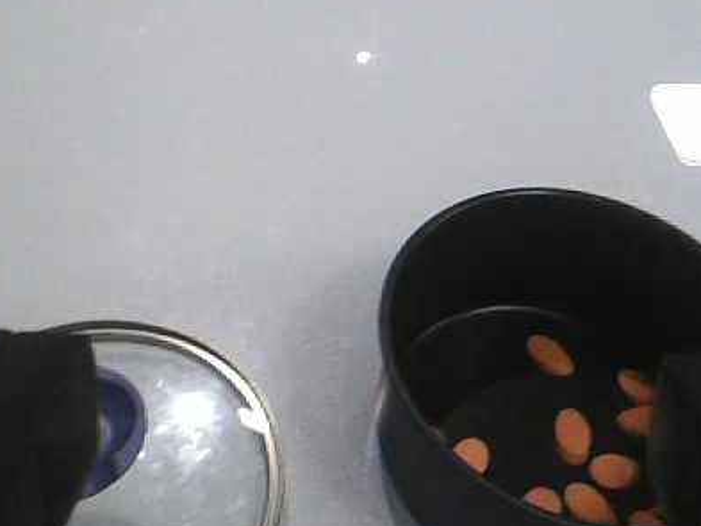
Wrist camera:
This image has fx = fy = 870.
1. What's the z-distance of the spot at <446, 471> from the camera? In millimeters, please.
332 mm.
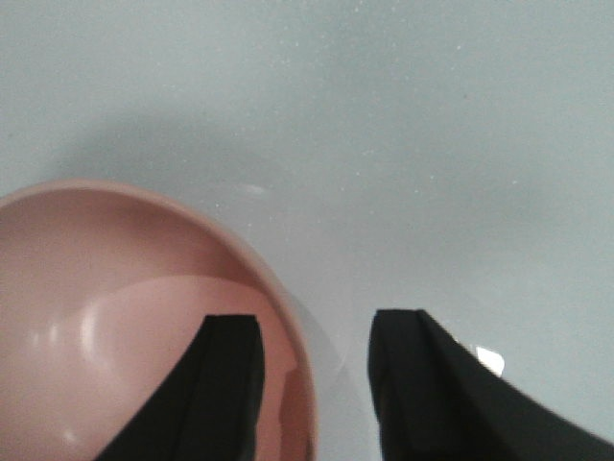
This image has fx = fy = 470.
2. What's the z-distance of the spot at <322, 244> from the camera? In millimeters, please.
179 mm.
